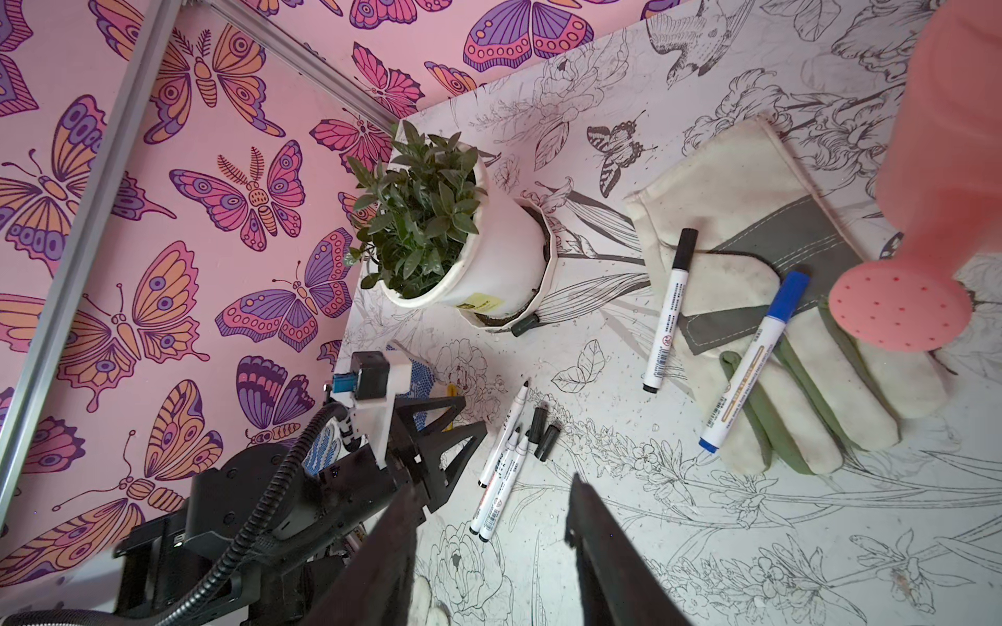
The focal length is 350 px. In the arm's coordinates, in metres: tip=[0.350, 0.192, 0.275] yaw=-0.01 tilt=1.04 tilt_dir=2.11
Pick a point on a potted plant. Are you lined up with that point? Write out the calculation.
Potted plant: pixel (450, 246)
Spot straight below the gripper: (708, 465)
Gap right in the picture ~ -0.139 m
Gap up in the picture ~ 0.171 m
Picture right, in the arm's axes = (cos(yaw), sin(yaw)) = (cos(-0.01), sin(-0.01)) = (1.000, -0.010)
Picture up, in the arm's axes = (-sin(yaw), cos(yaw)) = (0.010, 1.000)
Move = gap right * picture right + gap up * picture up = -0.139 * (1.000, -0.010) + 0.171 * (0.010, 1.000) = (-0.137, 0.172) m
Goal = tip + move = (0.350, 0.192) + (-0.137, 0.172) = (0.213, 0.364) m
Distance to move = sqrt((-0.137)**2 + 0.172**2) = 0.220 m
Lined up (within 0.02 m)? 0.220 >= 0.02, so no
